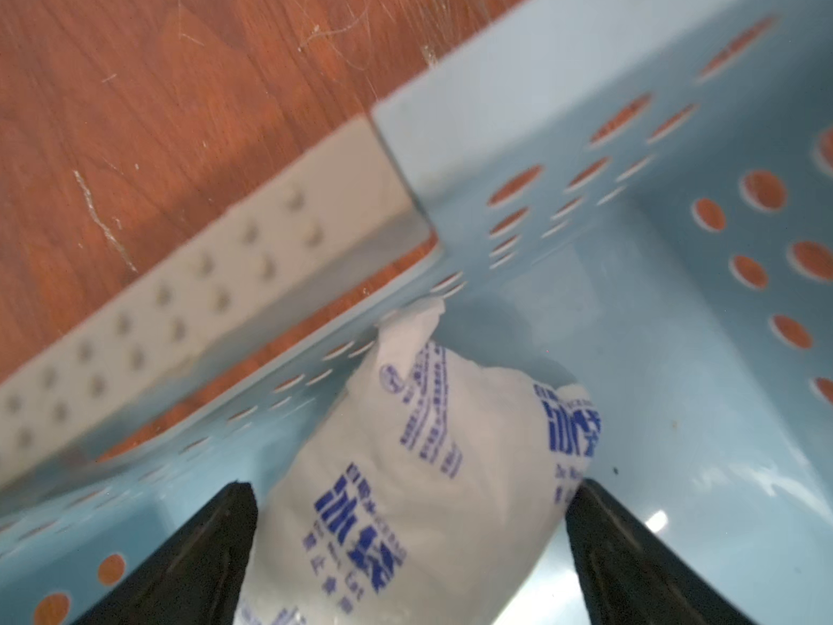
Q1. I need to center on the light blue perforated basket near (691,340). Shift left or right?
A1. right

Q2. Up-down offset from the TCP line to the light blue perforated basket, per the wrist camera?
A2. up: 3.1 centimetres

